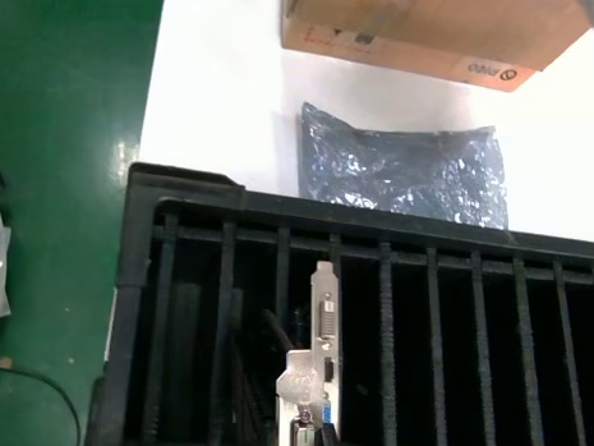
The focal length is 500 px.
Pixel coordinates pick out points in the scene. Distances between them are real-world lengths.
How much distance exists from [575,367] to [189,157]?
38.5cm

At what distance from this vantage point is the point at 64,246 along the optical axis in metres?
1.101

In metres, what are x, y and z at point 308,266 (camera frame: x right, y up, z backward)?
(0.008, -0.033, -0.372)

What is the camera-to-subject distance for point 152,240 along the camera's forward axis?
322 millimetres

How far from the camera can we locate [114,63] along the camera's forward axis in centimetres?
130.0

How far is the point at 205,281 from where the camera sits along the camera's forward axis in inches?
15.34

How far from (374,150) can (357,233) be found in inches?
7.84

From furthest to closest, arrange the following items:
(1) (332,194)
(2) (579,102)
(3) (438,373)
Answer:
(2) (579,102)
(1) (332,194)
(3) (438,373)

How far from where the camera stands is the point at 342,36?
0.564 meters

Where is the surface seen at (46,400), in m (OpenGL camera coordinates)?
(-0.516, -0.366, -0.981)

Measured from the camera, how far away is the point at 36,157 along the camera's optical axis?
1.150 m

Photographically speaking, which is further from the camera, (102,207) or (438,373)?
(102,207)

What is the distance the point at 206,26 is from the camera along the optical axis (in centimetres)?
55.9

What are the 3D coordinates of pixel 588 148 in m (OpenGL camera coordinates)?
(0.378, 0.096, -0.673)

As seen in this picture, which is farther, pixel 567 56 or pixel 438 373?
pixel 567 56

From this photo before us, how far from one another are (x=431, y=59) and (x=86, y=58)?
999 mm

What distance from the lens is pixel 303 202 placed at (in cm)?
35.5

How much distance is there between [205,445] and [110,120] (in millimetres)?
1099

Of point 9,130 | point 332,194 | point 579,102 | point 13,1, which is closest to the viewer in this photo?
point 332,194

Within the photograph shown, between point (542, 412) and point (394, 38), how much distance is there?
1.319ft

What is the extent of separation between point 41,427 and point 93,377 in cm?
13.7

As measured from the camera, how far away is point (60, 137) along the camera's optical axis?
1.185 metres
